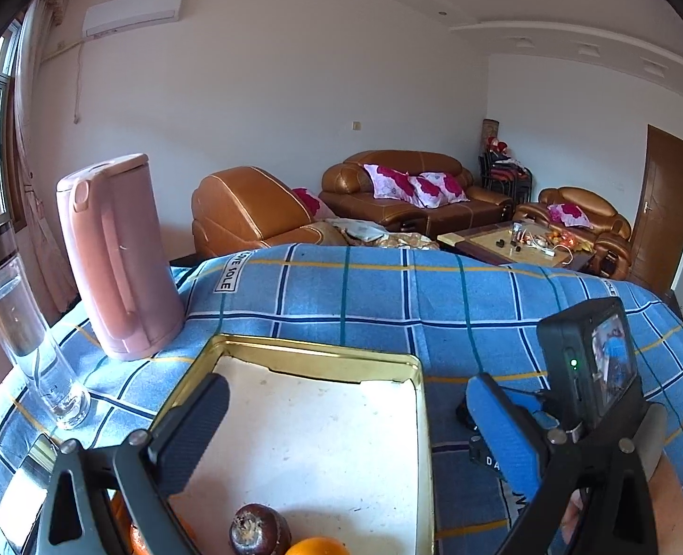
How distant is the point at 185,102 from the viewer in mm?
1697

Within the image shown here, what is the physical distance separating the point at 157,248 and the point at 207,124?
2157mm

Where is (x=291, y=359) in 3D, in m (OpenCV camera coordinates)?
(-0.047, 0.078, 0.263)

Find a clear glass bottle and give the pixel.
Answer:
[30, 344]

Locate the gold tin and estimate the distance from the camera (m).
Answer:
(421,395), 0.199 m

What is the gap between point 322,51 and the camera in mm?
2069

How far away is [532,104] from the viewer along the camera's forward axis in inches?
114.29

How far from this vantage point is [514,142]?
132.27 inches

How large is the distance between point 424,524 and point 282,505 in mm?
100

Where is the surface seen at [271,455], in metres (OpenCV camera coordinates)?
(-0.056, 0.140, 0.192)

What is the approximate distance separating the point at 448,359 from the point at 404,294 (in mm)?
101

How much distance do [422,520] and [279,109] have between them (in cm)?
264.6

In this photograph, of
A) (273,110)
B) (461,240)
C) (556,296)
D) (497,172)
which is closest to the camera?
(556,296)

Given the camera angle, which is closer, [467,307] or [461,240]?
[467,307]

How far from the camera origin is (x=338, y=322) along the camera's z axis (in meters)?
0.329

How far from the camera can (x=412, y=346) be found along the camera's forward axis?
307 mm

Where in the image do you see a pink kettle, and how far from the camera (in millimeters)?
[120, 259], 226 millimeters

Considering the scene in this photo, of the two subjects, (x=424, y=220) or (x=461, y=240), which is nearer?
(x=461, y=240)

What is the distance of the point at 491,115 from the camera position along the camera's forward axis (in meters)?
3.491

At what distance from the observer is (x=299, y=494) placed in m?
0.163
